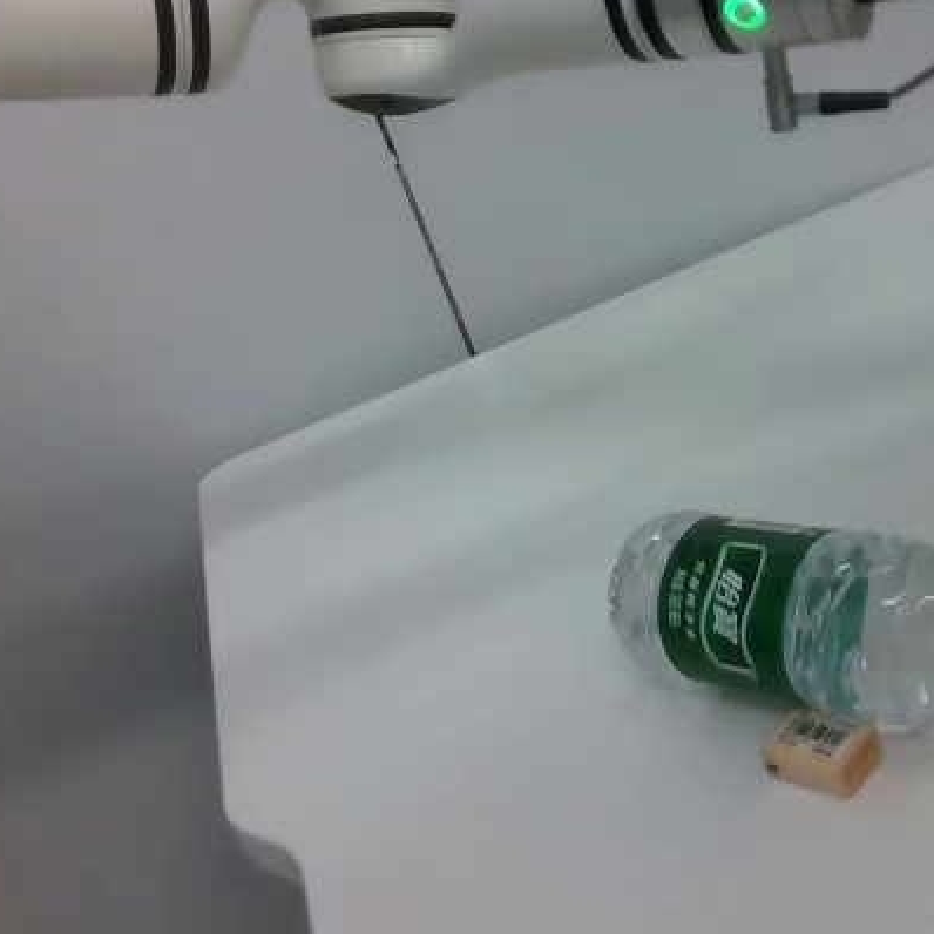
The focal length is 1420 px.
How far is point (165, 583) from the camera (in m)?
0.918
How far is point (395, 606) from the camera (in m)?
0.652
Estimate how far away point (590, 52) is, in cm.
50.7
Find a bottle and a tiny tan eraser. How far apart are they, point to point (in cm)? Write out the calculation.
Bottle: at (885, 630), depth ~ 43.9 cm
Tiny tan eraser: at (822, 752), depth ~ 44.3 cm
Difference across the image ~ 4.3 cm
Depth difference = 44.3 - 43.9 = 0.4 cm
Distance = sqrt(difference across the image**2 + depth difference**2) = sqrt(4.3**2 + 0.4**2) = 4.3 cm
